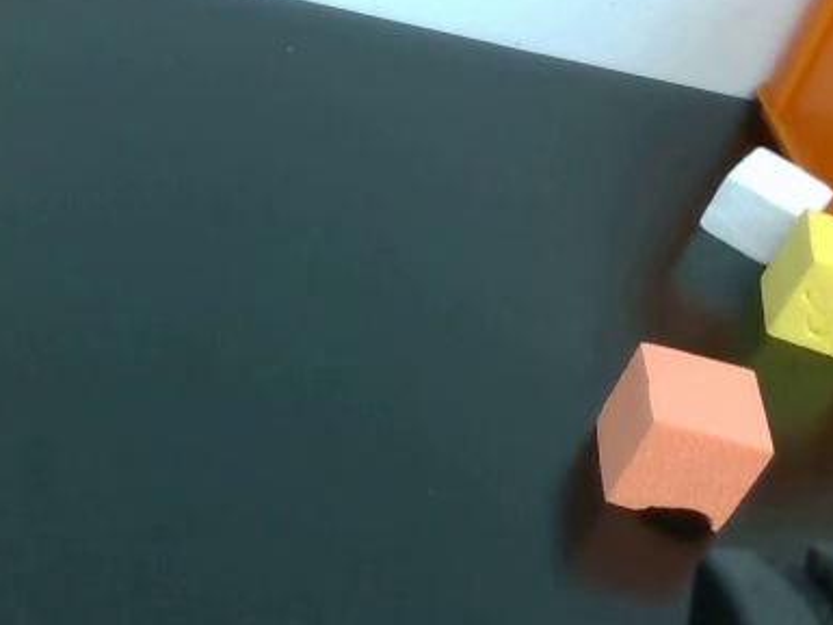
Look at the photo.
breadth of the salmon cube at pixel [684, 433] - 2.0 inches
the salmon cube at pixel [684, 433] range from camera - 14.8 inches
